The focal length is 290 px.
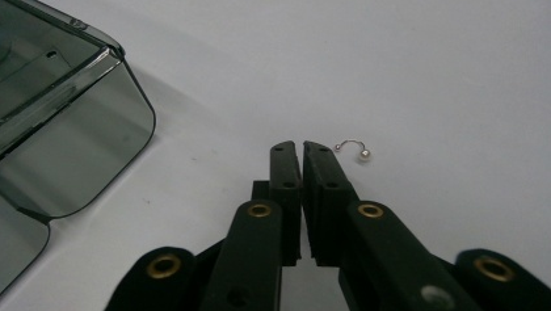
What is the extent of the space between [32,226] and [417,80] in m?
0.186

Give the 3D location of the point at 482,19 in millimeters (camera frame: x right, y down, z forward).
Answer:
(128, -85, 176)

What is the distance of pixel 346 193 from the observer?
0.243ft

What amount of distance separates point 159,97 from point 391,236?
0.445 feet

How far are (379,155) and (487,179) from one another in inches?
1.80

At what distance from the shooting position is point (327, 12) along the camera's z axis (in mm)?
184

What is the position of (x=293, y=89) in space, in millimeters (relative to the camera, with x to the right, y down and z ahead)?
(9, -35, 152)

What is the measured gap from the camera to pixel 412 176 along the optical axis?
0.409 ft

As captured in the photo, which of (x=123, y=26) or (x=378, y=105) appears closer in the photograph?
(x=378, y=105)

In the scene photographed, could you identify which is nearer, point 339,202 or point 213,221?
point 339,202

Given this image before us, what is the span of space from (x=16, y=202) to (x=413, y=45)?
0.200 m

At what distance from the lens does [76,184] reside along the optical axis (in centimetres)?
11.3

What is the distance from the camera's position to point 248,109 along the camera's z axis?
147 mm

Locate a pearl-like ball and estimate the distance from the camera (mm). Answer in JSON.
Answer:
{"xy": [366, 154], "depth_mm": 130}

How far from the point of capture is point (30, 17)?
11.4cm

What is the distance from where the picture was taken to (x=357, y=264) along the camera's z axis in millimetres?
67

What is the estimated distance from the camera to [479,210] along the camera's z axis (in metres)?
0.116

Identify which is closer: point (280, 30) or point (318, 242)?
point (318, 242)
